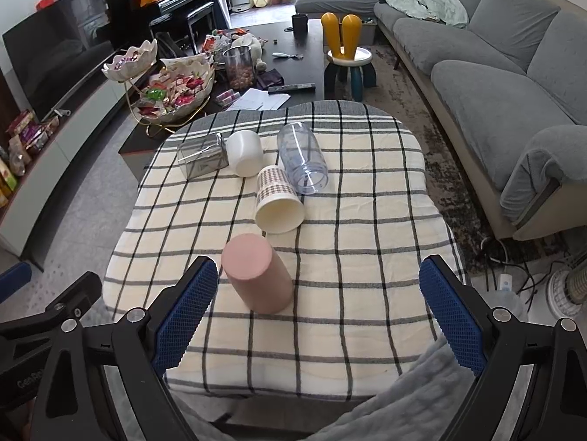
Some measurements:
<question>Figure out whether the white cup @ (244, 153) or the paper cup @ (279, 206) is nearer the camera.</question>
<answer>the paper cup</answer>
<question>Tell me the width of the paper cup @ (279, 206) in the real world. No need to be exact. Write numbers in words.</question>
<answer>sixty-four millimetres</answer>
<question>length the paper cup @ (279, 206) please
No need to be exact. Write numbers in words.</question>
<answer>one hundred one millimetres</answer>
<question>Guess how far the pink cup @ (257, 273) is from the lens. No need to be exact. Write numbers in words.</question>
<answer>two hundred fifty-seven millimetres</answer>
